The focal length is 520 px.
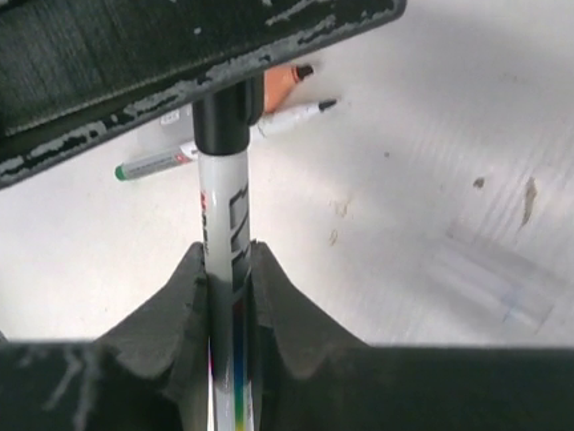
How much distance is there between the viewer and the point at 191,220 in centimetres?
26.0

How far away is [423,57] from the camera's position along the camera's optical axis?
19.4 cm

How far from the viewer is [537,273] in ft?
0.577

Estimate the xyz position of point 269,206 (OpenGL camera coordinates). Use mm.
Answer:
(-8, 4, -233)

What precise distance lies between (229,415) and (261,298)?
0.154 ft

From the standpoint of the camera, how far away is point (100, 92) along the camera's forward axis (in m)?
0.072

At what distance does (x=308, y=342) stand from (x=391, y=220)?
12.9cm

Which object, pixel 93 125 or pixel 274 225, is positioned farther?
pixel 274 225

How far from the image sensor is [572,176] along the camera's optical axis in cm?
17.0

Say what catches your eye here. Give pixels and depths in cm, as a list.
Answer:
- white pen (222, 208): 10.4 cm

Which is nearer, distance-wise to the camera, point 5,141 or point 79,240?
point 5,141

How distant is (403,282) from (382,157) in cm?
4.8

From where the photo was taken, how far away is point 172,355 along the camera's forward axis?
7.0 cm

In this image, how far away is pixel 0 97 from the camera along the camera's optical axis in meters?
0.070

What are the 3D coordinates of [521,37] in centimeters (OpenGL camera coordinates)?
(7.8, 5.9, -17.6)

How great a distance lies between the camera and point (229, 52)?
7.4 cm

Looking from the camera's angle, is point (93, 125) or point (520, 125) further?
point (520, 125)

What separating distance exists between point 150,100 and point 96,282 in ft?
0.842
